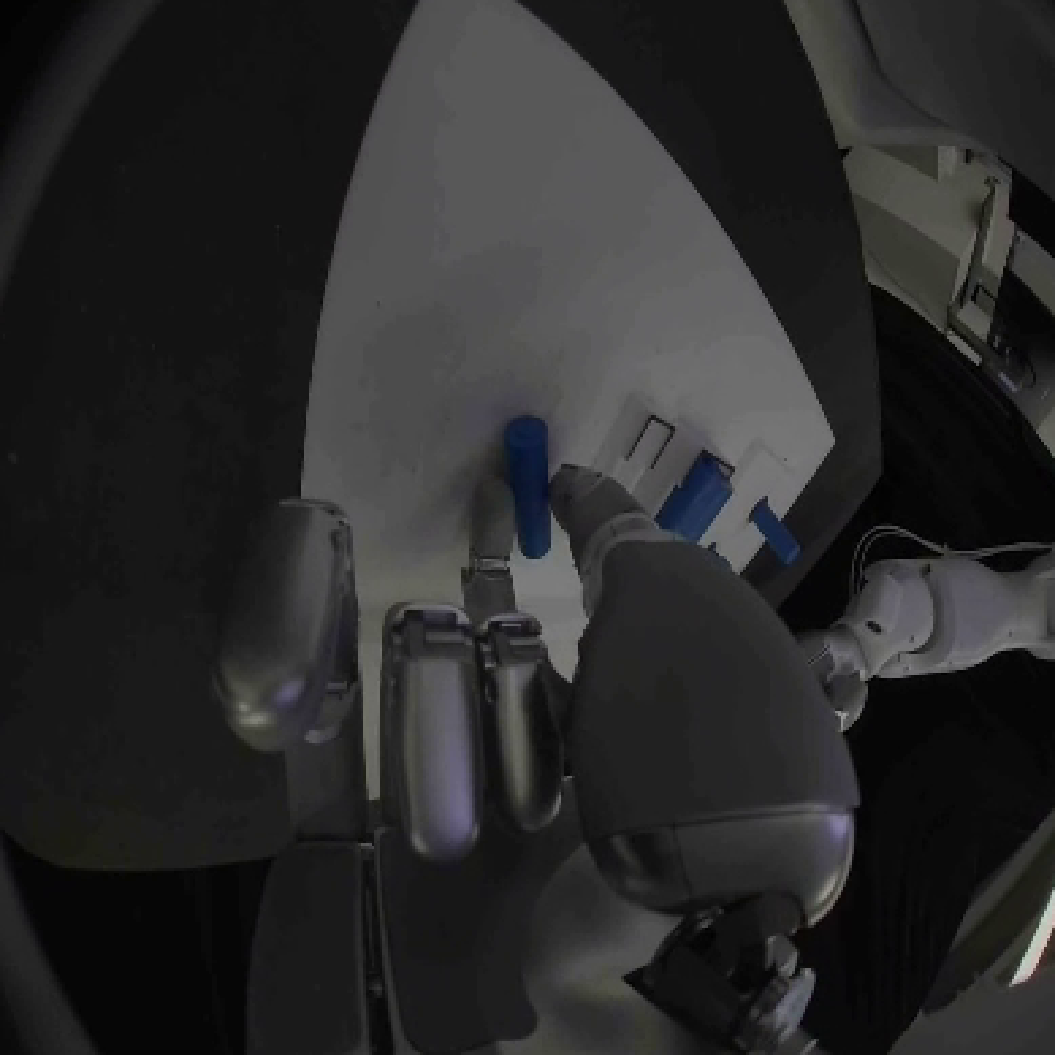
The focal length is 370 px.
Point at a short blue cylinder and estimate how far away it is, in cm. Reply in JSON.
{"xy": [527, 438], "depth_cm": 11.8}
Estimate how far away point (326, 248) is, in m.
0.063
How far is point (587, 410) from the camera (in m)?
0.138
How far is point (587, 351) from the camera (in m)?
0.121
